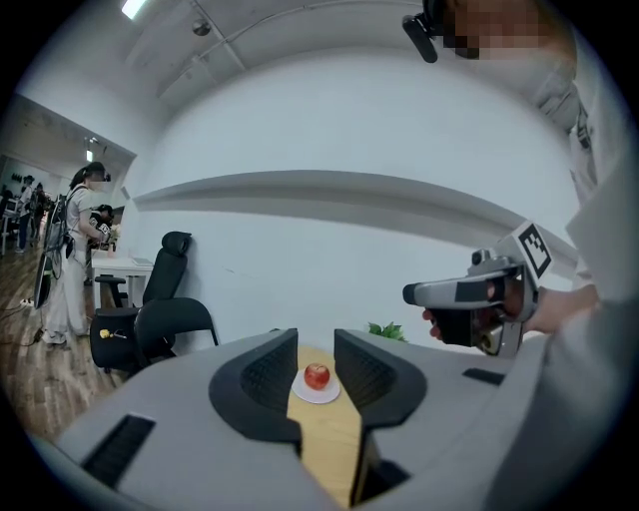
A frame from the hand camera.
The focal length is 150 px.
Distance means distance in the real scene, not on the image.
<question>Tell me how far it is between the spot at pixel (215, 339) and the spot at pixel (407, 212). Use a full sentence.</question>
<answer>The real-world distance between the spot at pixel (215, 339) and the spot at pixel (407, 212) is approximately 129.7 cm.</answer>
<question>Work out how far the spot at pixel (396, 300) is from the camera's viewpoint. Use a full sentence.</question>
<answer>The distance between the lens and the spot at pixel (396, 300) is 60.5 cm.</answer>
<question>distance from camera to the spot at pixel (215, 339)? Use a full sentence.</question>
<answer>Seen from the camera, the spot at pixel (215, 339) lies at a depth of 76.2 cm.</answer>
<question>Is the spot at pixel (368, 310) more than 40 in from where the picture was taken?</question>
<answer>No</answer>
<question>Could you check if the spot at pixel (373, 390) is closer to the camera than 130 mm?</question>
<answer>Yes</answer>
